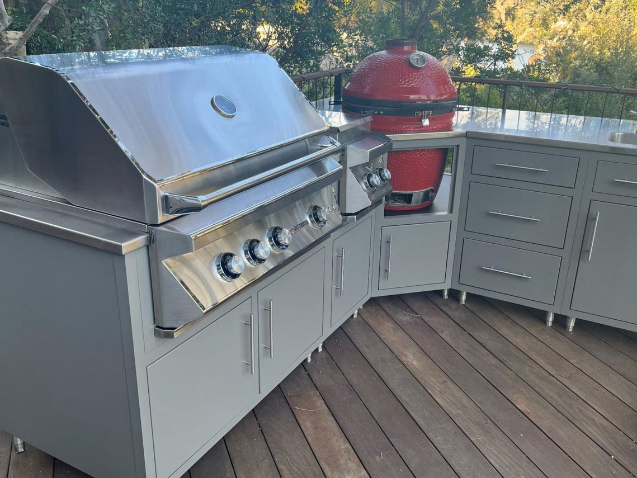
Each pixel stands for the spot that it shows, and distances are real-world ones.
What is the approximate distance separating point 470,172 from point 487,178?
0.31 feet

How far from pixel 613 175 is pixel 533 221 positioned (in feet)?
1.42

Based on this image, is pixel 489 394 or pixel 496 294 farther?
pixel 496 294

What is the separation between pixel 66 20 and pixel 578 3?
6.75 meters

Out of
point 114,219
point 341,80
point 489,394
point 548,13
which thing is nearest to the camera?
point 114,219

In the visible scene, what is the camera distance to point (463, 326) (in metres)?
3.12

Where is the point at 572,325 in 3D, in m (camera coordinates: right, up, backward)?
(1.35, -0.46, -3.09)

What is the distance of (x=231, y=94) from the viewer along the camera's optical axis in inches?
79.1

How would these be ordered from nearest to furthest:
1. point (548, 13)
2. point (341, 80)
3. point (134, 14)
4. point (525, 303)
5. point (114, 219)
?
point (114, 219) → point (525, 303) → point (341, 80) → point (134, 14) → point (548, 13)

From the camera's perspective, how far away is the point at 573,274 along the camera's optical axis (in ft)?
9.75

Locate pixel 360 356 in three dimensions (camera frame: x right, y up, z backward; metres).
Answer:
(0.20, -0.57, -2.84)

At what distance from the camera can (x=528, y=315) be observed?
10.7ft

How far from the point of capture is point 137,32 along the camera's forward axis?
6.68 m

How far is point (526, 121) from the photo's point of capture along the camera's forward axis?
3212 mm

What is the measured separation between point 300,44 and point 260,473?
20.6ft

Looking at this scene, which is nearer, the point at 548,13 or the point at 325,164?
the point at 325,164

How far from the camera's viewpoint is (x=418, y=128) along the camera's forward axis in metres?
2.92

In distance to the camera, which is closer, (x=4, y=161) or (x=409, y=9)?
(x=4, y=161)

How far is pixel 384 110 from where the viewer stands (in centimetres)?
287

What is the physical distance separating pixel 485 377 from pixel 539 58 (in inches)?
295

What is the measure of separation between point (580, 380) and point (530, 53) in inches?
289

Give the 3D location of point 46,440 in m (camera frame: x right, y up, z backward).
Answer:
(-0.93, -0.69, -2.01)

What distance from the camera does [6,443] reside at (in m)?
2.22
